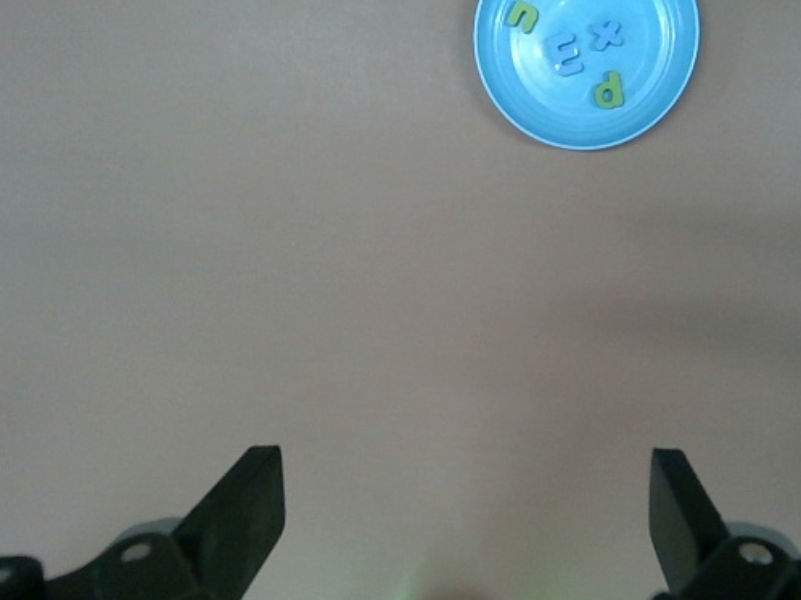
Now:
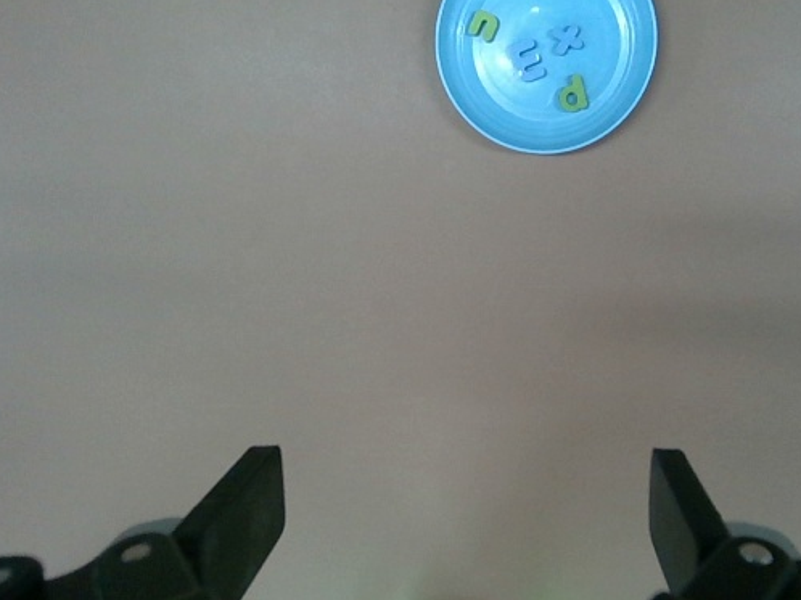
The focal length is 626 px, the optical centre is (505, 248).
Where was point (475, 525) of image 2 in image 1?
[483, 516]
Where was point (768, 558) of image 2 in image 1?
on the gripper
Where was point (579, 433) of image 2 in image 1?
[593, 430]
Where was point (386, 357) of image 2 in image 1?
[404, 346]
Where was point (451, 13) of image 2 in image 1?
[491, 2]
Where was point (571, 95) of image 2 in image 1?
[607, 92]
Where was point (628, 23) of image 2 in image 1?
[669, 22]
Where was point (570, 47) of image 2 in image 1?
[609, 43]
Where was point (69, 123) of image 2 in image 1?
[93, 91]
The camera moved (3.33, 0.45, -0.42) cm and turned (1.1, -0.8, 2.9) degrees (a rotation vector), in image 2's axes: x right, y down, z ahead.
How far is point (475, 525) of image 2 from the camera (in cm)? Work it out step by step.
In image 1: (483, 516)
Lens distortion: small
With the camera's turn undone = (483, 516) rotated by (-1.1, 0.8, -2.9) degrees = (506, 531)
Parallax in x = 506 - 475 = 31 px
Pixels from centre = 506 - 505 = 1 px
Depth = (focal length × move right - pixels from centre × move ahead) / parallax = (626 × 3.33 - 1 × (-0.42)) / 31 = (2084.58 - (-0.42)) / 31 = 2085 / 31 = 67.3 cm
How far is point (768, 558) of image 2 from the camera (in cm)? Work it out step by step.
In image 1: it moves with the camera, so can't triangulate
Estimated depth ≈ 10.2 cm
